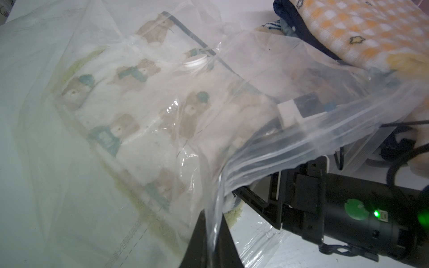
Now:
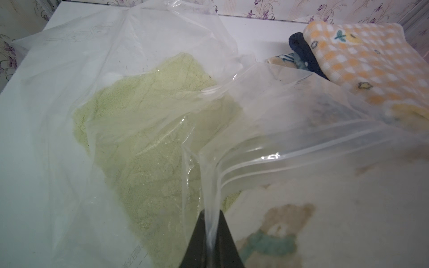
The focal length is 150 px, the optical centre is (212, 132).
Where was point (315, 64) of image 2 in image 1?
[303, 27]
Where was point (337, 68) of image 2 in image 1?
[326, 26]
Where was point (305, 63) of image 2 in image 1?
[293, 28]
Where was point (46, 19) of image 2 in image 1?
[6, 15]
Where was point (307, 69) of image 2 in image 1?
[295, 35]
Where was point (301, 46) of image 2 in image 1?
[287, 9]
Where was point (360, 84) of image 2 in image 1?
[351, 38]
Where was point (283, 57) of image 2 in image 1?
[269, 26]
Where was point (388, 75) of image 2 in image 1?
[382, 25]
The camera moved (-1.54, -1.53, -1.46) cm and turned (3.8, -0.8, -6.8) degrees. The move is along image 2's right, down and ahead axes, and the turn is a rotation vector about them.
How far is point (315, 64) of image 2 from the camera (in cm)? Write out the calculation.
Same point in image 1: (303, 27)
Lens distortion: small, but non-square pixels can throw off triangulation
Depth ≈ 29.5 cm
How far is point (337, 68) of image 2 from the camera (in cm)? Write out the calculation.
Same point in image 1: (326, 26)
Lens distortion: small, but non-square pixels can throw off triangulation
Depth ≈ 25.2 cm
